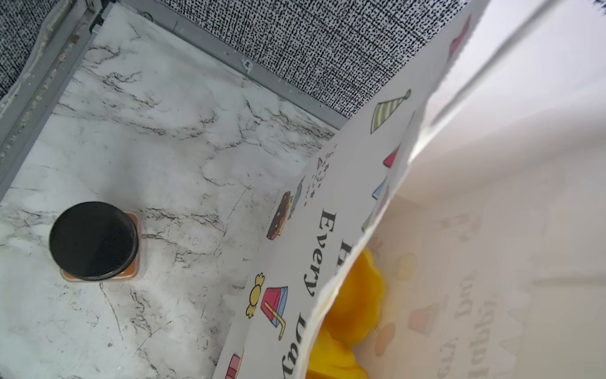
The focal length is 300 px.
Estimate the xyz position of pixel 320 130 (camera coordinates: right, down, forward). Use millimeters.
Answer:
(21, -65, 381)

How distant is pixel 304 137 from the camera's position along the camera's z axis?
1.208 feet

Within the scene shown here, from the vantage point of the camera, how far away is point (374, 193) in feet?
0.29

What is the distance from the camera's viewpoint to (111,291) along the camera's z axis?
0.799ft

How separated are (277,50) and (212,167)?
0.16 meters

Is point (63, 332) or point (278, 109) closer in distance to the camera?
point (63, 332)

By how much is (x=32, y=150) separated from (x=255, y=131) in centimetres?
20.3

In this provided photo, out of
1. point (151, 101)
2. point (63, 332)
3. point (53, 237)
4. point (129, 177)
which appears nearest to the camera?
point (53, 237)

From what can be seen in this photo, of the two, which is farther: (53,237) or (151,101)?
(151,101)

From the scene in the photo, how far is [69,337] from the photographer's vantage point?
0.733ft

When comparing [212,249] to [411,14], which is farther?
[411,14]

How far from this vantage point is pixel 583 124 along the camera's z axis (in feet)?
0.43

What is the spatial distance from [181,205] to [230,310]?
4.19 inches

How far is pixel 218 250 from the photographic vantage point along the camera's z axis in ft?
0.95

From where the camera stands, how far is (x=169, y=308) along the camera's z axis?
10.19 inches

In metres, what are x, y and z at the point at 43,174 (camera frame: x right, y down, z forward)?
(-0.220, -0.011, 0.246)

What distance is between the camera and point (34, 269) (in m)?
0.23

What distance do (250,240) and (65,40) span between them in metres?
0.28

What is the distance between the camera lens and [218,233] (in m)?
0.29

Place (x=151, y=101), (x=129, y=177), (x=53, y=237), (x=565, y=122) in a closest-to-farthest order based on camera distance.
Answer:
(x=565, y=122), (x=53, y=237), (x=129, y=177), (x=151, y=101)

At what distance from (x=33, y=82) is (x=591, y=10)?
417 mm

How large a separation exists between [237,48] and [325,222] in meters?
0.33

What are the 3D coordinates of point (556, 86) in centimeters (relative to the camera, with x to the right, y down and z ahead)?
(9.1, -3.4, 11.8)
